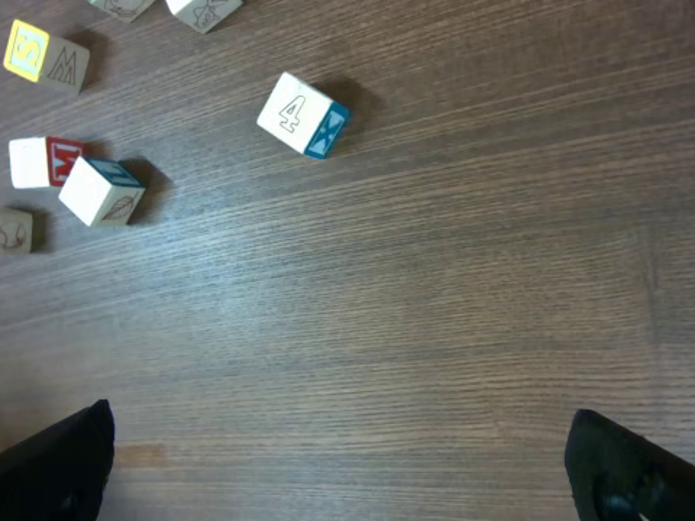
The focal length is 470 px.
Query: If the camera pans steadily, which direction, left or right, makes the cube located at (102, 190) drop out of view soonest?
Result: Right.
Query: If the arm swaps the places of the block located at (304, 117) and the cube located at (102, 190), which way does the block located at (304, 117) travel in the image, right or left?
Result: Left.
